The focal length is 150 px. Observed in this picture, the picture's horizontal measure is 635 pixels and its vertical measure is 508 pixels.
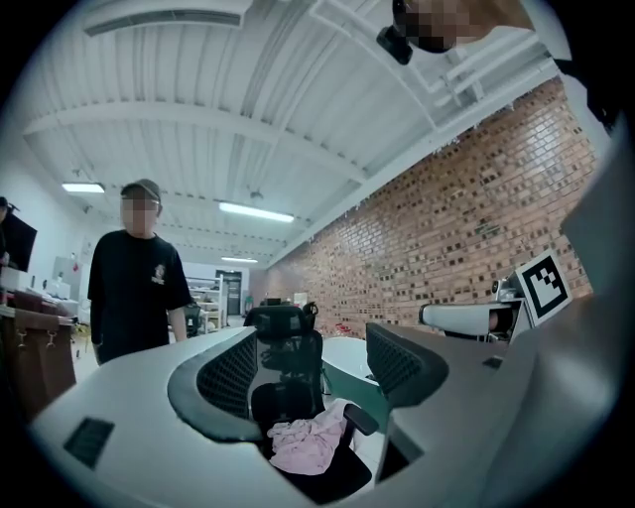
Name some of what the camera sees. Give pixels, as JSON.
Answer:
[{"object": "garment", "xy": [306, 447]}]

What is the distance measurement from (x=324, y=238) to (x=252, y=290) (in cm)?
435.9

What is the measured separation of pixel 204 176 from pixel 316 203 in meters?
1.977

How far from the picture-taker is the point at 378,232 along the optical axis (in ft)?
5.672

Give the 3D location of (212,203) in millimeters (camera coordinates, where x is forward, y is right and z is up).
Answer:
(2397, -1924, 883)

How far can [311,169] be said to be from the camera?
197.9 centimetres

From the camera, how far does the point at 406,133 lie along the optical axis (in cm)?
136.7

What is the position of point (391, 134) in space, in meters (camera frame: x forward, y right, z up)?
(1.415, 0.909, 1.410)

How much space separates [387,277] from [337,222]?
49.59 inches

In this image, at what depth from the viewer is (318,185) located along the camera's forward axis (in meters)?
2.308

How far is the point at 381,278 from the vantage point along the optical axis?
5.290ft

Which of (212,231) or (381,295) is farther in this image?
(212,231)

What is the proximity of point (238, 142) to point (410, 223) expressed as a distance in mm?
2167

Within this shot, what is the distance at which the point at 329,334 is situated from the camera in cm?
213.8

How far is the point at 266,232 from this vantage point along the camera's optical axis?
390.2cm

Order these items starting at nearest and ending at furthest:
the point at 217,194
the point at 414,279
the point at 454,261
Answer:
the point at 454,261
the point at 414,279
the point at 217,194

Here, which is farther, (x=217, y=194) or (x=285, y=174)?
(x=217, y=194)

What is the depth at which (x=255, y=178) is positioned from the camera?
2053 mm
